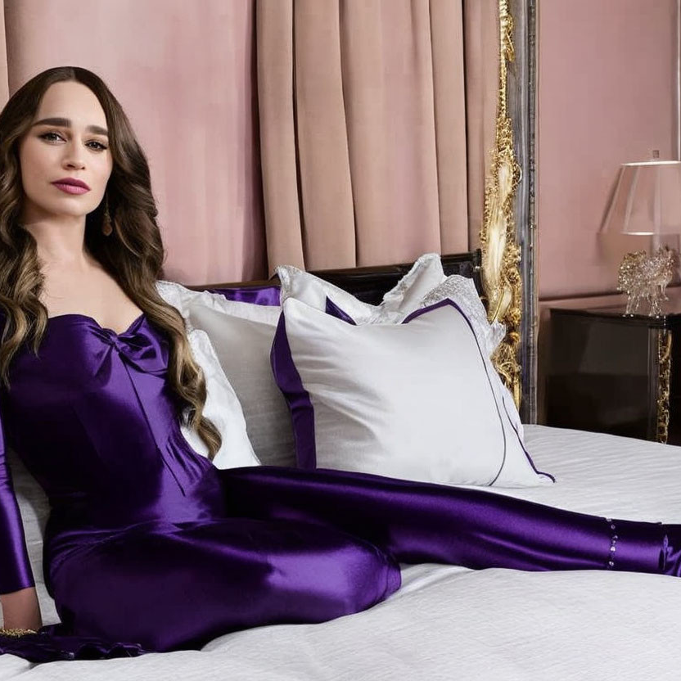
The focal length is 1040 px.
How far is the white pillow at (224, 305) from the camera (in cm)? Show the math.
Edge pixels: (157, 290), (278, 317)
Actual span ≈ 26.7 cm
Span in the image = √((278 − 157)² + (317 − 290)²) = 124 px
Depth = focal length × actual span / span in the image = 1040 × 26.7 / 124 = 223.9 cm
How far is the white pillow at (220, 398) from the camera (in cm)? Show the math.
Edge pixels: (191, 328), (237, 468)
Actual span ≈ 26.9 cm
Span in the image = √((237 − 191)² + (468 − 328)²) = 147 px
Depth = focal length × actual span / span in the image = 1040 × 26.9 / 147 = 190.3 cm
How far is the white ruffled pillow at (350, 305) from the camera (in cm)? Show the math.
Edge pixels: (280, 294), (446, 280)
Actual span ≈ 38.1 cm
Span in the image = √((446 − 280)² + (294 − 280)²) = 167 px
Depth = focal length × actual span / span in the image = 1040 × 38.1 / 167 = 237.3 cm
